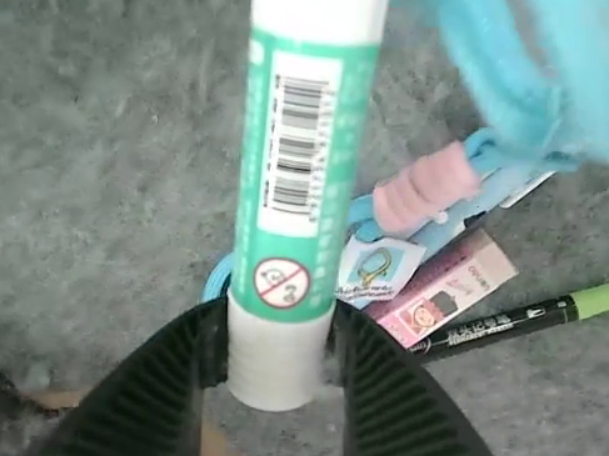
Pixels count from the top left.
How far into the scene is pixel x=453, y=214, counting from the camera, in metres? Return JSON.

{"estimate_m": 0.190}

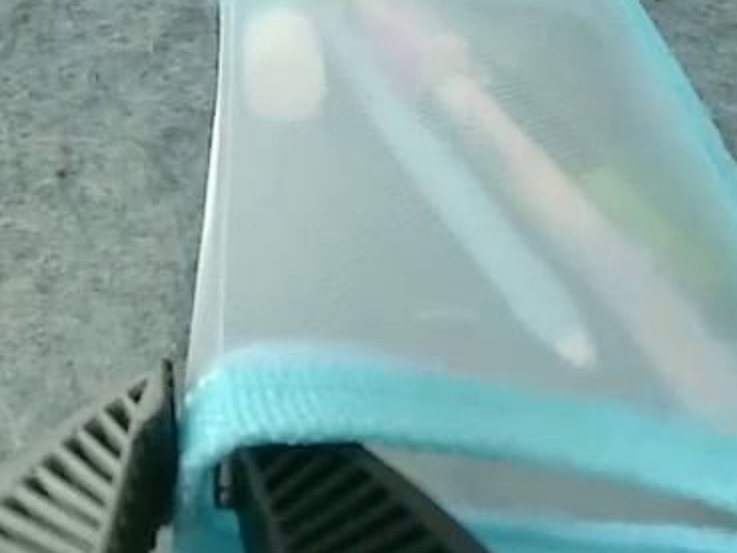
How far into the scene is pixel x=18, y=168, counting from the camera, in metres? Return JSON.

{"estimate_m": 0.229}

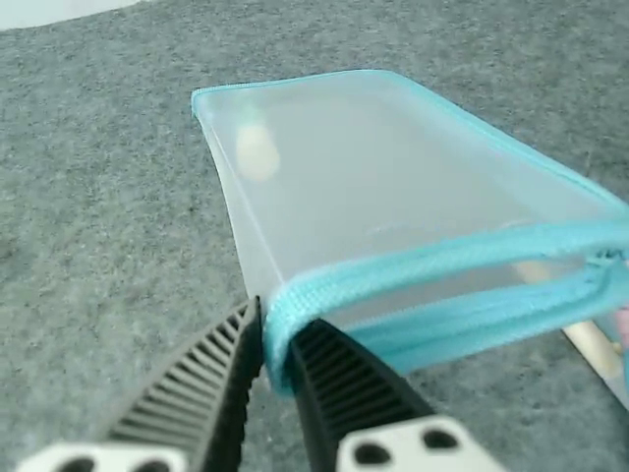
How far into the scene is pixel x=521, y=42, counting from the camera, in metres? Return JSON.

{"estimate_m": 0.265}

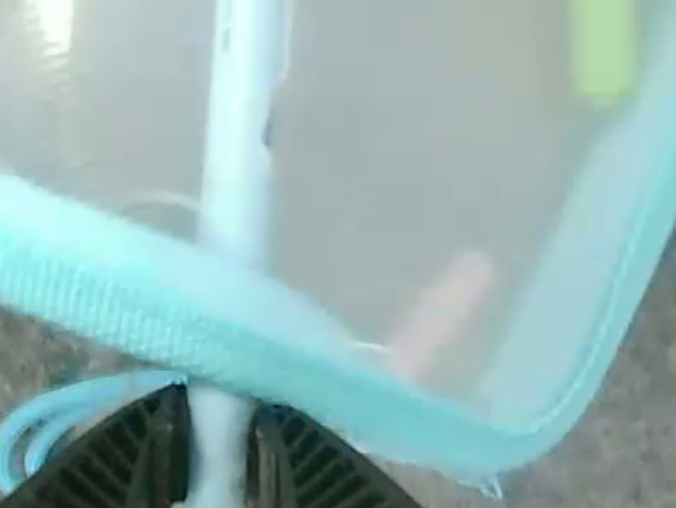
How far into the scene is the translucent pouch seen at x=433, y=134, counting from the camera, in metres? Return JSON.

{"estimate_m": 0.197}

